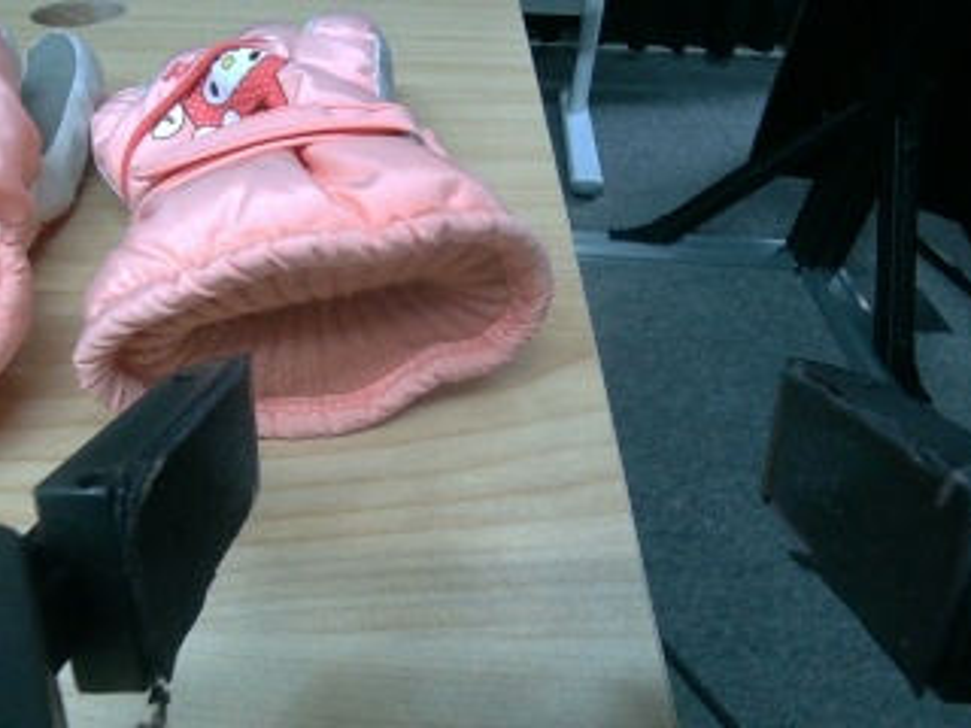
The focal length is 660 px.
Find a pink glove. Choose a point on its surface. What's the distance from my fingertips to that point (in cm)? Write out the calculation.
Where the fingertips would meet: pixel (497, 401), depth ≈ 11.2 cm
Pink glove: pixel (320, 253), depth ≈ 11.9 cm
Forward = object depth - fingertip depth = 11.9 - 11.2 = 0.7 cm
Right of the fingertips ≈ -3.1 cm
Down from the fingertips ≈ -2.6 cm
Straight-line distance = sqrt(forward^2 + right^2 + down^2) = sqrt(0.7^2 + (-3.1)^2 + (-2.6)^2) = 4.1 cm
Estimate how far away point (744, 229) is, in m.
1.297
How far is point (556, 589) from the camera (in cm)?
13.0
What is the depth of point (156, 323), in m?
0.120
